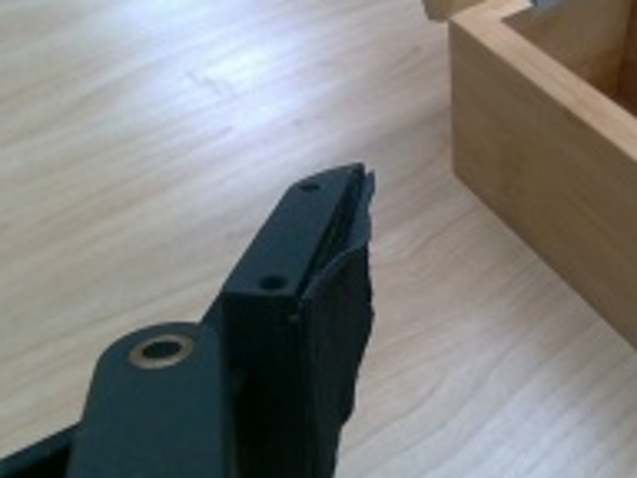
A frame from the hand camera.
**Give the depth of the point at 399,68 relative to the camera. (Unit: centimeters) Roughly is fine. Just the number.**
33

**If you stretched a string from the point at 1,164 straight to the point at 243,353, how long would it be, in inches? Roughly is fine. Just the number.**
11

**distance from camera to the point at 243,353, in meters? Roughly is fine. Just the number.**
0.08

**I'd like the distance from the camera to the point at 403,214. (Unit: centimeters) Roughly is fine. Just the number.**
28

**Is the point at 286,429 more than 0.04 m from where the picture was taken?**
yes

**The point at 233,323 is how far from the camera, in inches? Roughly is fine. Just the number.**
3

